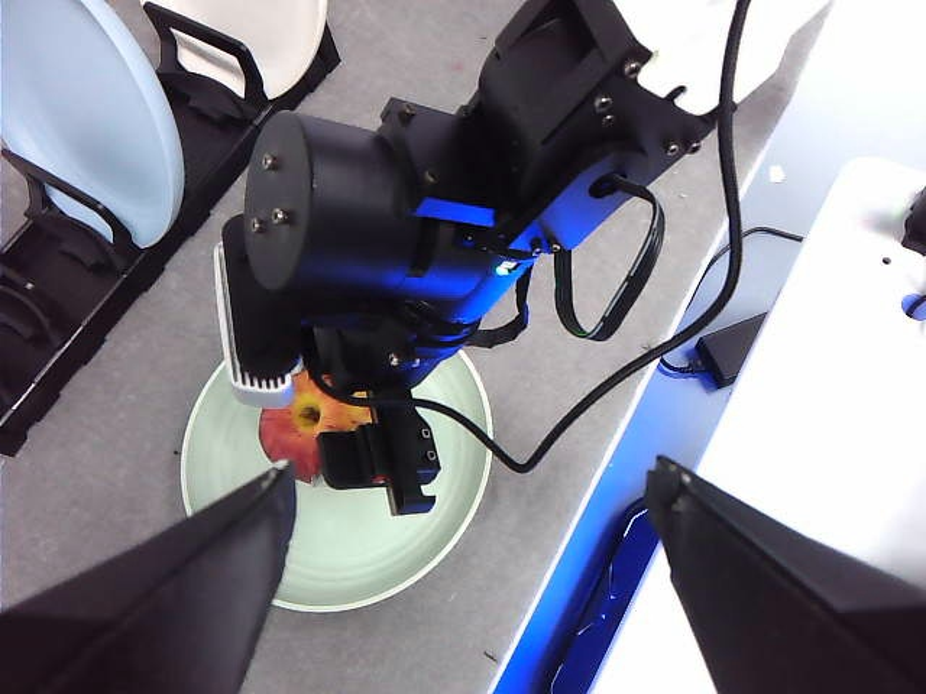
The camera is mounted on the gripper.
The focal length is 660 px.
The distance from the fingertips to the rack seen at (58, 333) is 17.6 in.
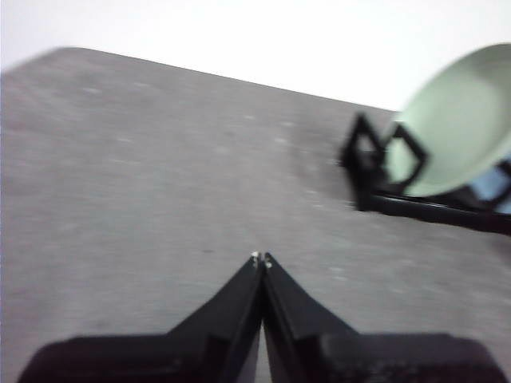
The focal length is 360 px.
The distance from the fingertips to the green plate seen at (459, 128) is 15.4 in.
